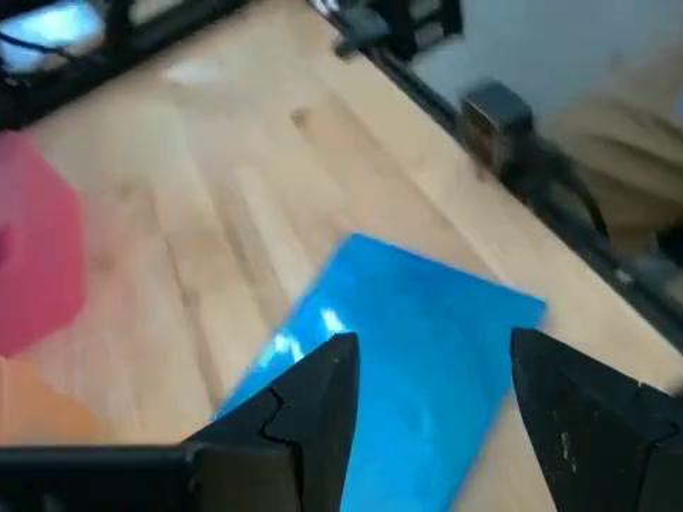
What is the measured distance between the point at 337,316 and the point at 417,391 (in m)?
0.07

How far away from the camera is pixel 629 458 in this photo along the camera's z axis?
0.193 ft

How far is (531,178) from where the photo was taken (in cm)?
29.0

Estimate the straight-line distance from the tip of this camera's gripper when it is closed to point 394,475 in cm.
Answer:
13.7

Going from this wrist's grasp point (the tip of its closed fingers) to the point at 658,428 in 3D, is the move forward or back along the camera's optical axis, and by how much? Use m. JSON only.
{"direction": "back", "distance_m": 0.051}

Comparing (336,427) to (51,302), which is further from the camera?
(51,302)

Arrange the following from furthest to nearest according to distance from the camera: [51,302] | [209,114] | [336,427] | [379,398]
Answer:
[209,114]
[51,302]
[379,398]
[336,427]

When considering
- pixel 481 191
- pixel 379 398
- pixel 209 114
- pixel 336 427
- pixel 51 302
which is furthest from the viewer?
pixel 209 114

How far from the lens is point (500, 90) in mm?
275

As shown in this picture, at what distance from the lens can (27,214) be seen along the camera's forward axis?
35.9cm

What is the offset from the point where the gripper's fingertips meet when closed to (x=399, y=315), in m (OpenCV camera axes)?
(0.012, 0.014, 0.155)

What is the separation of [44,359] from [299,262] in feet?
0.66

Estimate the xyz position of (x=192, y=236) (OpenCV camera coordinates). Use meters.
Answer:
(-0.115, -0.015, 0.376)

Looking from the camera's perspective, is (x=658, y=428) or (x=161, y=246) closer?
(x=658, y=428)

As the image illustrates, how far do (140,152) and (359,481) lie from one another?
384 mm

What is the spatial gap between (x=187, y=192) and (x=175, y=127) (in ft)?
0.34

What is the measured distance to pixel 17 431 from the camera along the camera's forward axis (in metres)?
0.25

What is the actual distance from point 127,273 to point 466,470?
11.55 inches

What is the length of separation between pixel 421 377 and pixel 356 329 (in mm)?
50

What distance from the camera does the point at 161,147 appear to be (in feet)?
1.52

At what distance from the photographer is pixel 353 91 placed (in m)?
0.41

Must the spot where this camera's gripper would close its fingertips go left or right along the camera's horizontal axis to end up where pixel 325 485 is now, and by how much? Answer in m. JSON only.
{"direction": "left", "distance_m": 0.024}

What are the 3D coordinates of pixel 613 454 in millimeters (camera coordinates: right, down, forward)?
(40, 29, 63)

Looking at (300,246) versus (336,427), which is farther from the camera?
(300,246)

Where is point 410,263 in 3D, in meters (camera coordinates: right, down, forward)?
(0.043, 0.005, 0.280)

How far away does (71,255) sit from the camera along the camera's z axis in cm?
39.1

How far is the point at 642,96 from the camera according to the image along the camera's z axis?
59.7cm
